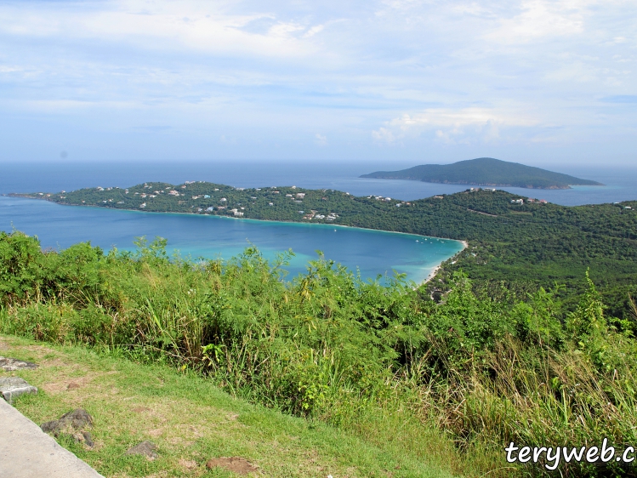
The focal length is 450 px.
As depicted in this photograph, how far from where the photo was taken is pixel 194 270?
6.16m

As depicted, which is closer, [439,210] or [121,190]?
[439,210]

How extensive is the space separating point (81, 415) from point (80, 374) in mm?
855

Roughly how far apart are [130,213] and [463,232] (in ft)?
125

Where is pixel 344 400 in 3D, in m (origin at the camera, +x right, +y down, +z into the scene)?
(0.17, 1.06, 2.99)

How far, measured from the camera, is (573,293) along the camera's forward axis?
1704cm

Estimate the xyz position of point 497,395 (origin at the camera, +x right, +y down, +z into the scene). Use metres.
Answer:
(1.37, 1.19, 3.42)

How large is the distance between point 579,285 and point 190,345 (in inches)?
802

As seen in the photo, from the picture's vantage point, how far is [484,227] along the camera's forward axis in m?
43.9

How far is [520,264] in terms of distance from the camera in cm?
2817

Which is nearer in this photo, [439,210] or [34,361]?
[34,361]

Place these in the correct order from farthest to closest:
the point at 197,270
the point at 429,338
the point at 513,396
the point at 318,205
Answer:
1. the point at 318,205
2. the point at 197,270
3. the point at 429,338
4. the point at 513,396

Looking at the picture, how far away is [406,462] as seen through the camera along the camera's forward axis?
237 centimetres

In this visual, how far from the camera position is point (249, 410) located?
2.84 meters

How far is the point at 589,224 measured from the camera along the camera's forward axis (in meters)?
34.8

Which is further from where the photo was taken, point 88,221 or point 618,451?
point 88,221

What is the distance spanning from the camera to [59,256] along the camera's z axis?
5.46 m

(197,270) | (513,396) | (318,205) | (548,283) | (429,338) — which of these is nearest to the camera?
(513,396)

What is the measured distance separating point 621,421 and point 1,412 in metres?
3.33

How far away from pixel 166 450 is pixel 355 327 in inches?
77.7

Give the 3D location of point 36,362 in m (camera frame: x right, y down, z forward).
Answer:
(-2.11, 0.93, 3.45)

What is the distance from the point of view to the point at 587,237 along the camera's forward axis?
31099 mm

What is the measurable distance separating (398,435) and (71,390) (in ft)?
6.89
